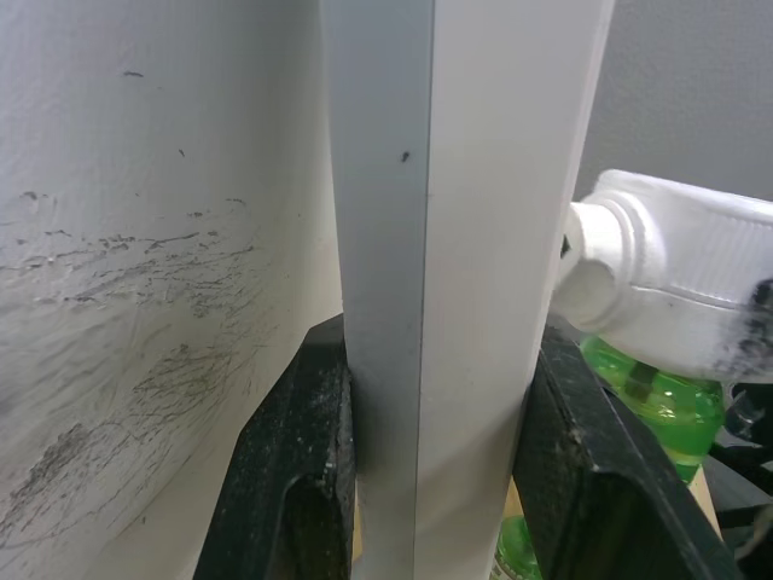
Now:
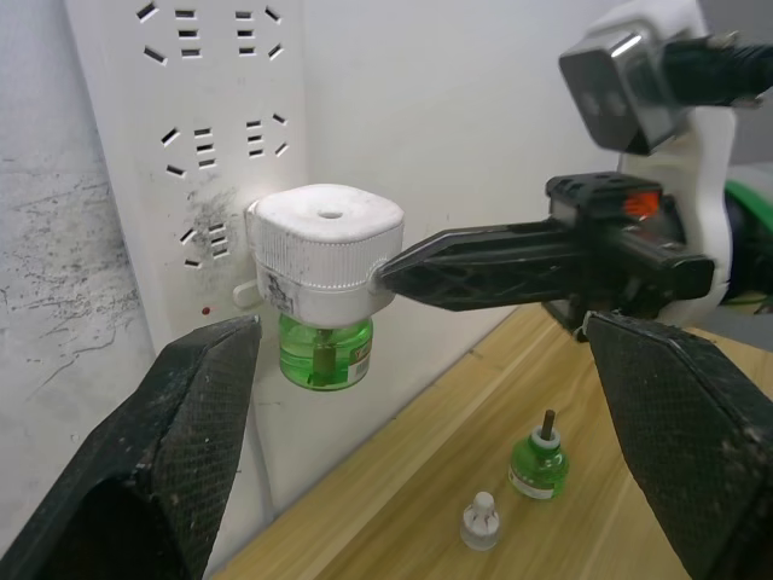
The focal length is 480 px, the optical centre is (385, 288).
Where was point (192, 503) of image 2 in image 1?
on the gripper
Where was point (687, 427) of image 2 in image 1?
on the gripper
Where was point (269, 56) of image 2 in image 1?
out of view
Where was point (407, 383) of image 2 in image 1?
hidden
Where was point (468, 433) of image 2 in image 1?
hidden
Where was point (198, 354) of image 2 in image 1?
on the gripper
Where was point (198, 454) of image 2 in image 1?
on the gripper
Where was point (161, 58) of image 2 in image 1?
out of view
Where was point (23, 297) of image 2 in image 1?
out of view
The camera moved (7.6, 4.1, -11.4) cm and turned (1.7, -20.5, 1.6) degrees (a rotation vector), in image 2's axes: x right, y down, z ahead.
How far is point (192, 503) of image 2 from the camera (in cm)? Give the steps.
In image 1: it moves with the camera, so can't triangulate
Depth by eye ≈ 6.6 cm
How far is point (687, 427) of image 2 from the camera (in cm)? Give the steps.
In image 1: it moves with the camera, so can't triangulate
Depth by eye ≈ 6.9 cm
